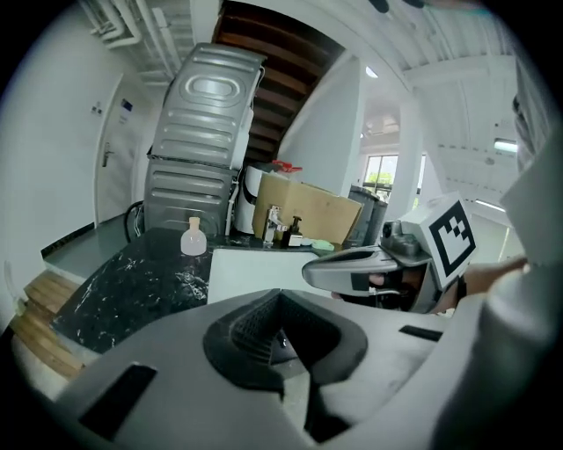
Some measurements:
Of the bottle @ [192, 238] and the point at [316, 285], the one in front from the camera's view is the point at [316, 285].
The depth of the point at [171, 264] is 0.281 m.
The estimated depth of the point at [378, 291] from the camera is 0.104 m.
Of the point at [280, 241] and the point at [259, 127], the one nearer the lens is the point at [280, 241].
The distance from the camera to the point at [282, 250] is 0.559 m.
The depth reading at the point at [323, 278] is 0.130 m.
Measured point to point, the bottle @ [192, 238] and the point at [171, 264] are 0.093 m apart.
